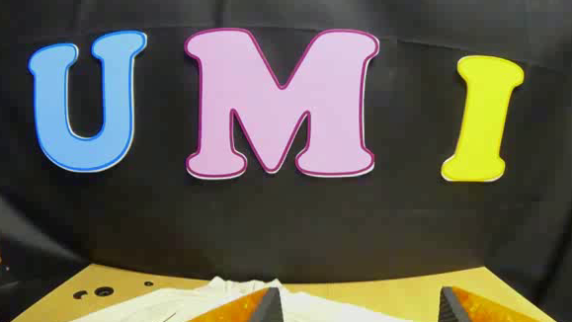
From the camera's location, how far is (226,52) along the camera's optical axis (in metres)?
0.539

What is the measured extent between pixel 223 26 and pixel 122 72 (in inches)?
8.90

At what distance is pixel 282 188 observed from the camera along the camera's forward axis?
2.028ft

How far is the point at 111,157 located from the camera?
1.944 feet

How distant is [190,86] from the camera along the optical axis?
0.559 m

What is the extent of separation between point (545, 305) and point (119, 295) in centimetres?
112.2

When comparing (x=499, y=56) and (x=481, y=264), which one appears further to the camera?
(x=481, y=264)

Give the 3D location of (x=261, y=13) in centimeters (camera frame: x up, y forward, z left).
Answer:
(30.5, 52.7, 5.9)

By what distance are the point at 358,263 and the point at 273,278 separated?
0.209 m

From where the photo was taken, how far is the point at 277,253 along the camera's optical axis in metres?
0.683

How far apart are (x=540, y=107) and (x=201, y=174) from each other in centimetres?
77.7

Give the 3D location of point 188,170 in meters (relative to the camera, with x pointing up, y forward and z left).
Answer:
(-0.021, 0.604, 0.194)

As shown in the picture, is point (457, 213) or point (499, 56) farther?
point (457, 213)

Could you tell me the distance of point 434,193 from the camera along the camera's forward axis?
24.20 inches

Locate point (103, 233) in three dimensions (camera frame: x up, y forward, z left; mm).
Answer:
(-206, 699, 484)

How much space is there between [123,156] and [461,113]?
706 mm

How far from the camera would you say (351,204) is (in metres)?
0.628

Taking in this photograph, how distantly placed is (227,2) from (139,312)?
0.727 meters

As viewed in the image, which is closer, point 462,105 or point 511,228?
point 462,105

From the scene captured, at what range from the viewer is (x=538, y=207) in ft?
1.998

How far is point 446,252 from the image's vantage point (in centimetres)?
66.5
